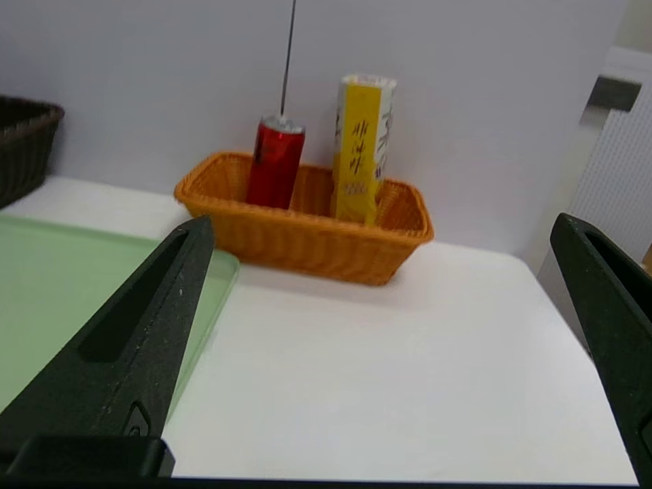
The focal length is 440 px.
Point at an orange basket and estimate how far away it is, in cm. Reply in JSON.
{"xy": [295, 240], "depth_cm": 49.2}
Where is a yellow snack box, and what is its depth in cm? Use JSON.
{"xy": [365, 116], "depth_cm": 50.1}
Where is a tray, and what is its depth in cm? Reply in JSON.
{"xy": [15, 277], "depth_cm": 43.6}
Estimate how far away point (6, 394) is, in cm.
31.5
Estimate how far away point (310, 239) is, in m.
0.490
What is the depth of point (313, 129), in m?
0.620
